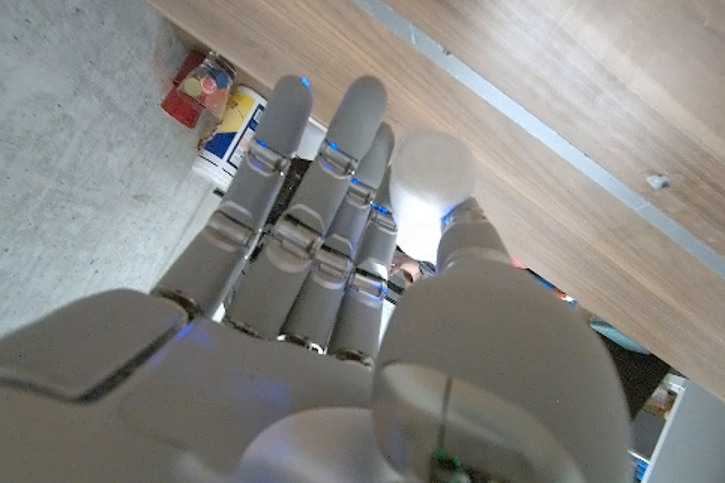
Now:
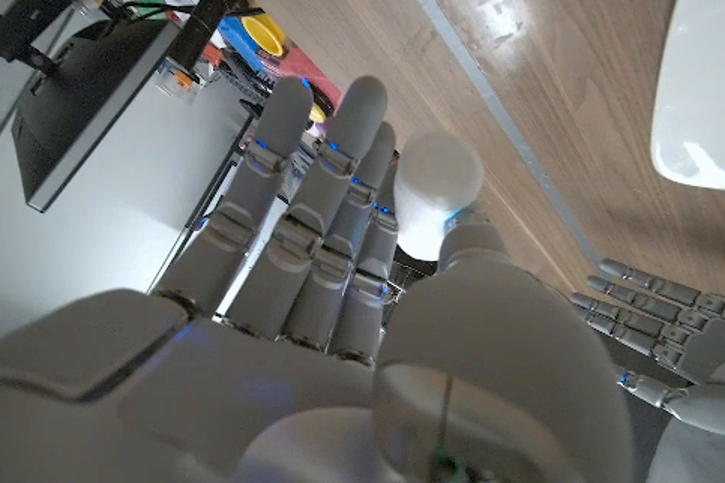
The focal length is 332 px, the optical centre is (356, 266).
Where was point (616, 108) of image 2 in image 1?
out of view
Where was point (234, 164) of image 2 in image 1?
hidden
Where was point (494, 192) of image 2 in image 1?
out of view
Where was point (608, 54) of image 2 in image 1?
out of view
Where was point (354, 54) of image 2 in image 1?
[531, 232]
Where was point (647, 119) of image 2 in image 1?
out of view
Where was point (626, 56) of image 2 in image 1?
out of view
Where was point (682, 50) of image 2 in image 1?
out of view
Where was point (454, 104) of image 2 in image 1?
[667, 273]
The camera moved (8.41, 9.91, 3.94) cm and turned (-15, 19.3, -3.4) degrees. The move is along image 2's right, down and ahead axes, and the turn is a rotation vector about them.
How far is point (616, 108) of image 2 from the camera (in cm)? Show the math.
Match in image 1: out of view, so can't triangulate
Depth by eye: about 28.3 cm
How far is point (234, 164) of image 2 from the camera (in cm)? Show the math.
Match in image 1: hidden, so can't triangulate
Depth by eye: about 184.7 cm
